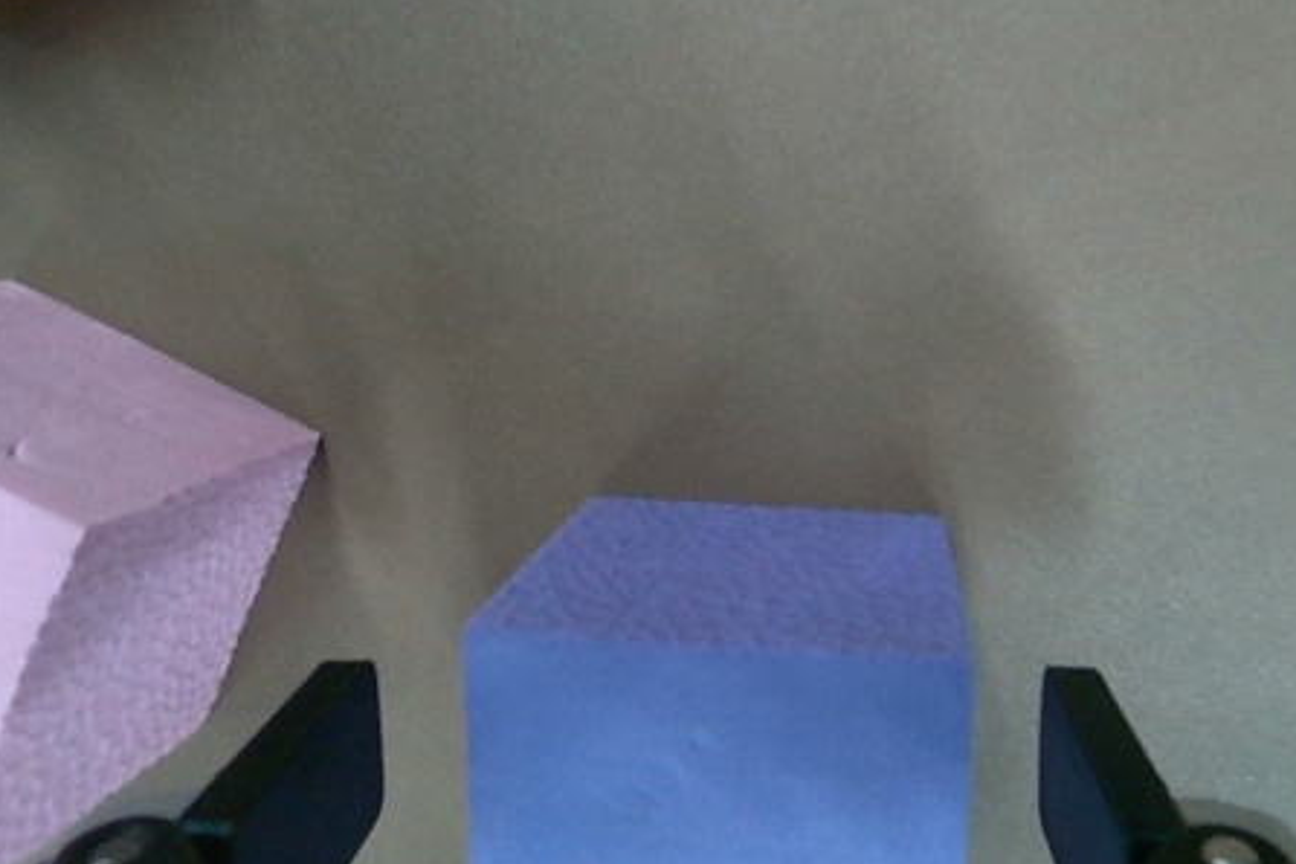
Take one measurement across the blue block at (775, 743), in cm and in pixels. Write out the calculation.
True size: about 5.6 cm
Endpoints: (471, 743), (969, 743)
Size in pixels = 969 - 471 = 498 px
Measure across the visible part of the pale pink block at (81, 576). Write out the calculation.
True size: about 7.9 cm
Endpoints: (81, 317), (81, 813)
Size in pixels = 813 - 317 = 496 px
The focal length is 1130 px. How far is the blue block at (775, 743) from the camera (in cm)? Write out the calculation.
Distance = focal length * true size / size in pixels = 1130 * 5.6 / 498 = 12.7 cm
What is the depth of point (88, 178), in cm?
19.4
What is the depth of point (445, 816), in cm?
19.8
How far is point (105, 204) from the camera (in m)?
0.19
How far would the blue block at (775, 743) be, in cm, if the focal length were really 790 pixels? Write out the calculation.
Distance = focal length * true size / size in pixels = 790 * 5.6 / 498 = 8.9 cm
